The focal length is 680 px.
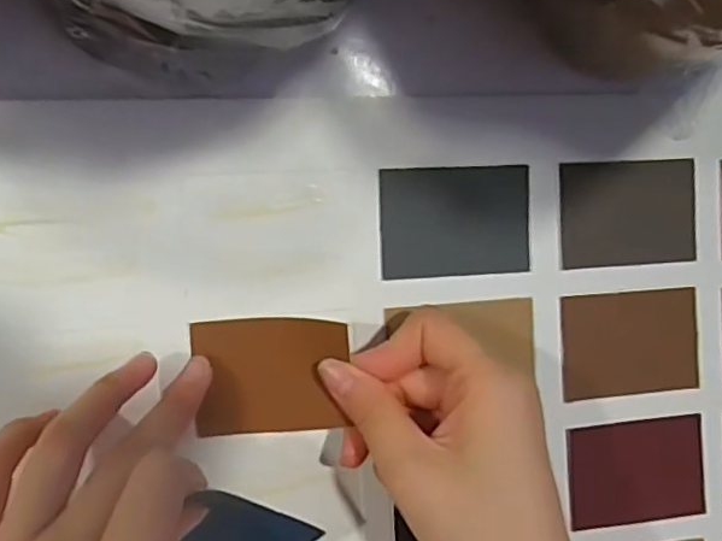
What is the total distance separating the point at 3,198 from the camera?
250 millimetres

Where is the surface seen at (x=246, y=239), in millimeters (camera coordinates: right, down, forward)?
(-48, -13, 279)

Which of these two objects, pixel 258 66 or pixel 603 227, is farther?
pixel 603 227

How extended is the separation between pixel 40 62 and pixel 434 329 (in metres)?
0.187

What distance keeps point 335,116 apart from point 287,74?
2.7cm

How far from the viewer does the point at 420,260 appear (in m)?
0.295

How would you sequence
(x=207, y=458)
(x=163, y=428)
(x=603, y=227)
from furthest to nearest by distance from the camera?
1. (x=603, y=227)
2. (x=207, y=458)
3. (x=163, y=428)

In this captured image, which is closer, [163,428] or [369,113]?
[163,428]

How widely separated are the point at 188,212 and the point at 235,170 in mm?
26

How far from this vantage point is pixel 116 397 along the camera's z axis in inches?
9.68

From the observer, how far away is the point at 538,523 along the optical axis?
0.791 ft

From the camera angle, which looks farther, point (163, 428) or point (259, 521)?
point (259, 521)

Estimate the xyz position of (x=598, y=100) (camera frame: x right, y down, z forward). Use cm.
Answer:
(10.5, -7.6, 29.9)

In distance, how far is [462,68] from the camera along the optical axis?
292 millimetres

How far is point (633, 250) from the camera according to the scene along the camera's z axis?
31.7 centimetres

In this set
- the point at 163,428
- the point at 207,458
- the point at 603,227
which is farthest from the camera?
the point at 603,227

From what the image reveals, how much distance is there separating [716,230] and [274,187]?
0.208 meters

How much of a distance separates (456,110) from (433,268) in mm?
70

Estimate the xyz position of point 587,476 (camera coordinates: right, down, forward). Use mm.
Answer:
(103, 94, 317)

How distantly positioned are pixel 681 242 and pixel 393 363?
15.5cm

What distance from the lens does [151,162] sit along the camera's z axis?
0.860ft

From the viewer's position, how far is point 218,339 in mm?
280

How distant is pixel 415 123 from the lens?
289 millimetres
